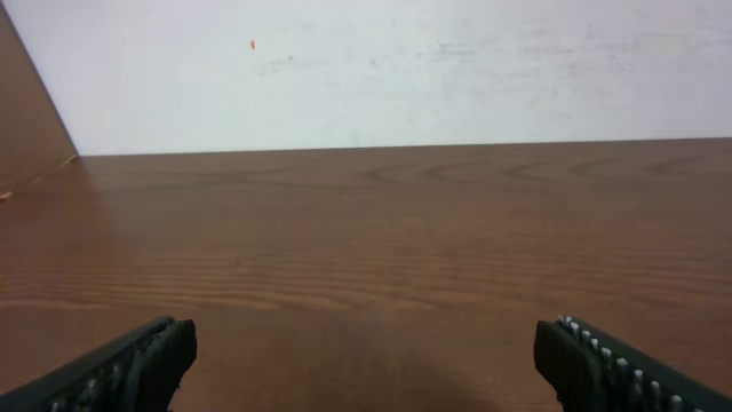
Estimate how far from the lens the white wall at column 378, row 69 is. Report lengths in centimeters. Depth: 55.5cm.
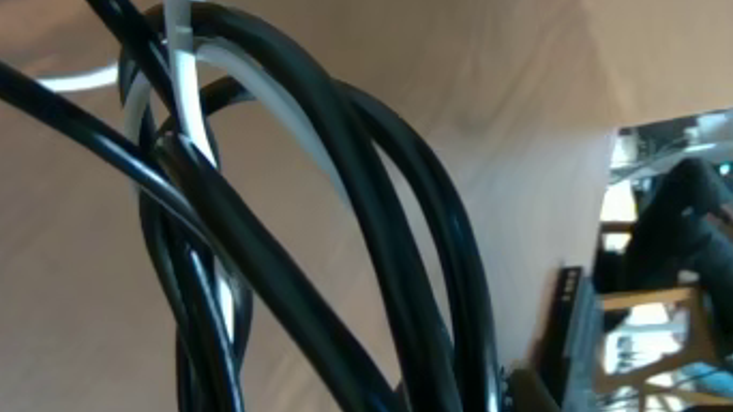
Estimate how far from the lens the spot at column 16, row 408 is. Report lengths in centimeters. Depth: 23.0cm.
